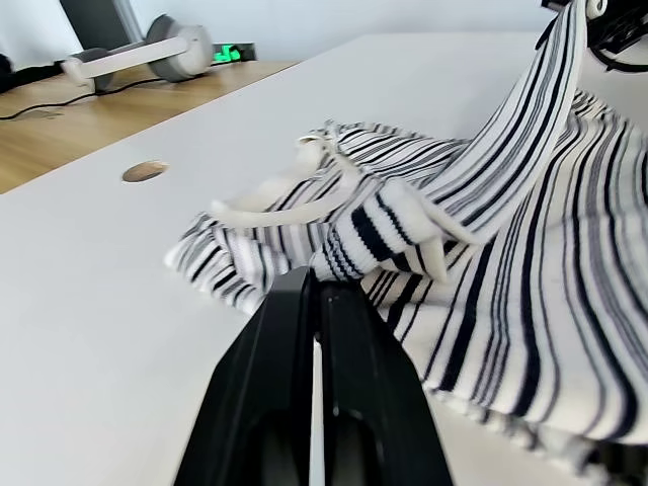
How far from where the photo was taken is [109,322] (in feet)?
0.602

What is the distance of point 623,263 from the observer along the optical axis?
161 mm

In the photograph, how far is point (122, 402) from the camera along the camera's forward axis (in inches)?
5.82

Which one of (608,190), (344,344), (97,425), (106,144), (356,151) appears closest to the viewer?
(344,344)

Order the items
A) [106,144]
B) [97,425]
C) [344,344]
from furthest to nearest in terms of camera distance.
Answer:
[106,144]
[97,425]
[344,344]

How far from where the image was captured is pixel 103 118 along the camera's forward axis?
1.637ft

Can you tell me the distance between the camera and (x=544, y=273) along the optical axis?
16.0 cm

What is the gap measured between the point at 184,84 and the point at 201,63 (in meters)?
0.068

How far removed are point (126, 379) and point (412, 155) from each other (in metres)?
0.270

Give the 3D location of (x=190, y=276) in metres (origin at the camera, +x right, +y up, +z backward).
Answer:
(-0.086, -0.011, -0.194)

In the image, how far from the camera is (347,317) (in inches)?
2.69

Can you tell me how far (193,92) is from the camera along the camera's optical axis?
0.577 meters

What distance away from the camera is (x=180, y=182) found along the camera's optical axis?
1.006ft

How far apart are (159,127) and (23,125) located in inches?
12.19

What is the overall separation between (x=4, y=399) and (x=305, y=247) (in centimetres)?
17.3

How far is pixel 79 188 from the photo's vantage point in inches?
12.41

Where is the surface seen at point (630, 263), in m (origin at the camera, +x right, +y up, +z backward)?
(0.160, -0.002, -0.161)

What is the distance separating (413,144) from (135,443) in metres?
0.301

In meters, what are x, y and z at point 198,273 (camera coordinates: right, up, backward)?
(-0.079, -0.009, -0.190)

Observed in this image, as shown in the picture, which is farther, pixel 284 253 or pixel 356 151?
pixel 356 151

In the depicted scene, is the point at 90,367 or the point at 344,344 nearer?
the point at 344,344

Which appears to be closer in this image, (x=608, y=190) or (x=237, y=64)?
(x=608, y=190)

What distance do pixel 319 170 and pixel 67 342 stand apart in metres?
0.216
